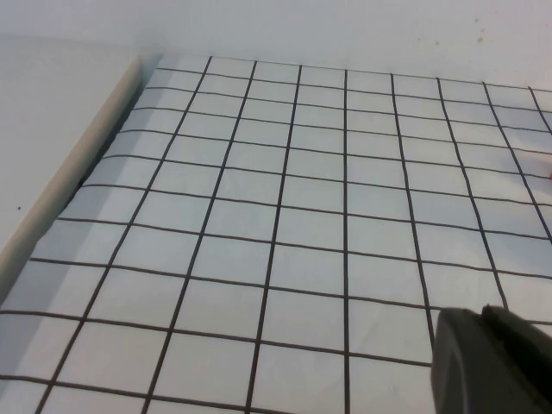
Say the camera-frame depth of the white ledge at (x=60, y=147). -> ~414 mm.
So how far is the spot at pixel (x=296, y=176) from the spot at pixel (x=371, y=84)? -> ~183 mm.
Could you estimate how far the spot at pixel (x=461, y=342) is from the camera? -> ~97 mm.
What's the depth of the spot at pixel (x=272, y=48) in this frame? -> ~552 mm.
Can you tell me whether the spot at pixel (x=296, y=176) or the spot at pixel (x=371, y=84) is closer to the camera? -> The spot at pixel (x=296, y=176).
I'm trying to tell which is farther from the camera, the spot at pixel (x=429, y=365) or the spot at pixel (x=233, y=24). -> The spot at pixel (x=233, y=24).
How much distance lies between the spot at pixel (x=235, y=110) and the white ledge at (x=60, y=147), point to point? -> ~153 mm.
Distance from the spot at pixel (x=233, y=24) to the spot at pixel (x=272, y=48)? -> ~47 mm.
